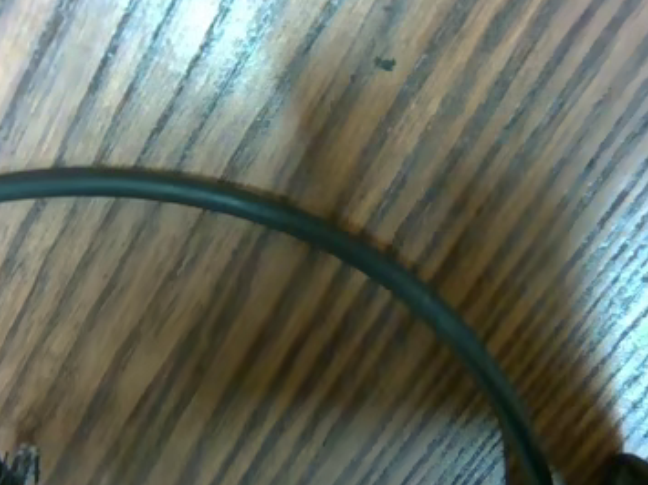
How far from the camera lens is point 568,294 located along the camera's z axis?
88mm

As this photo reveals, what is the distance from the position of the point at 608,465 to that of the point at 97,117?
9.6 cm

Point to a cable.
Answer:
[283, 214]

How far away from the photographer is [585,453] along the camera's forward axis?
0.311 ft

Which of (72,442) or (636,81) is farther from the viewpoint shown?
(72,442)

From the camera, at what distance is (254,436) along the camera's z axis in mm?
98

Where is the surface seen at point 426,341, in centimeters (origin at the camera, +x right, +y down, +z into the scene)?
(1.6, 1.5, 9.2)

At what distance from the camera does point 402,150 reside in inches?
3.32

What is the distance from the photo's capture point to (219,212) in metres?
0.088

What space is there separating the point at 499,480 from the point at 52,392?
0.077 m

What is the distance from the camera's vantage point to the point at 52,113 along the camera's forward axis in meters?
0.086

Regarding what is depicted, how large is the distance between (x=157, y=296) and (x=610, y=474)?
0.255 feet

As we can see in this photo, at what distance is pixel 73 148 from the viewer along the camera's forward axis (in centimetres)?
8.8

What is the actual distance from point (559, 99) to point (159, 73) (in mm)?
55

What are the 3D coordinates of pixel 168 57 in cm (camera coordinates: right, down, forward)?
(-2.2, -2.6, 8.3)

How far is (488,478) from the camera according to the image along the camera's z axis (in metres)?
0.097
